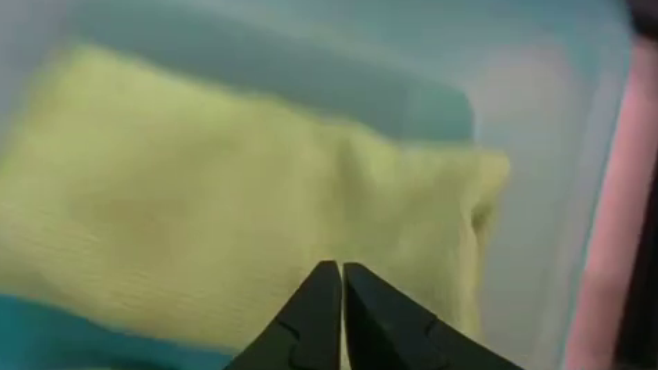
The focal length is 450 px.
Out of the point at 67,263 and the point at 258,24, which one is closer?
the point at 67,263

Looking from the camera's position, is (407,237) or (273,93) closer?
(407,237)

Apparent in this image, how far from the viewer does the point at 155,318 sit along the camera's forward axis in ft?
0.41

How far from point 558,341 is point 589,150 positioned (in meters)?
0.08

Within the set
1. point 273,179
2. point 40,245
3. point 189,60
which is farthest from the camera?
point 189,60

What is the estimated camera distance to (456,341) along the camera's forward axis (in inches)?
2.68

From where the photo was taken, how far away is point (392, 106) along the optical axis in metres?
0.18

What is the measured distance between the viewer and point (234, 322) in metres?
0.13

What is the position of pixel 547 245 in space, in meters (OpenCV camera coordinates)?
(0.092, 0.026, 0.193)

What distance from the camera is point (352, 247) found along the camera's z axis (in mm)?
141

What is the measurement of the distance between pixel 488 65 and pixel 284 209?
11.1 centimetres

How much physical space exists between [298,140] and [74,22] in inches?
3.92

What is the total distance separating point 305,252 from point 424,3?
11.8 centimetres

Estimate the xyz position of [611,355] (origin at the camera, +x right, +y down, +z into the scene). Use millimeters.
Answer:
(122, 74, 197)

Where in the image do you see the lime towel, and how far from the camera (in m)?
[214, 193], 0.137 m

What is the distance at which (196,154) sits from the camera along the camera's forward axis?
0.14m

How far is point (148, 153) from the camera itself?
0.439 feet

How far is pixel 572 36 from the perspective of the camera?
0.20m
